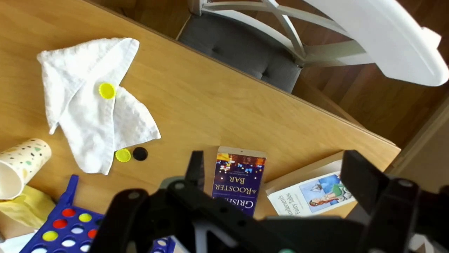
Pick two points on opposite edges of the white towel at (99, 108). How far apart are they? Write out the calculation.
Actual size ~ 24.8 cm
Edges: (85, 42), (111, 164)
Size in pixels = sqrt((111 - 85)**2 + (164 - 42)**2) = 125 px
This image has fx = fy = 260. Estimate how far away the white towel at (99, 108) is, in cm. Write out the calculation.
Distance = focal length * actual size / size in pixels = 260 * 24.8 / 125 = 51.6 cm
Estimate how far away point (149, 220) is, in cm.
10.9
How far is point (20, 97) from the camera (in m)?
0.51
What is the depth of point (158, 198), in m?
0.11
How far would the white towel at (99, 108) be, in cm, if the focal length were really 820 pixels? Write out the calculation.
Distance = focal length * actual size / size in pixels = 820 * 24.8 / 125 = 162.7 cm
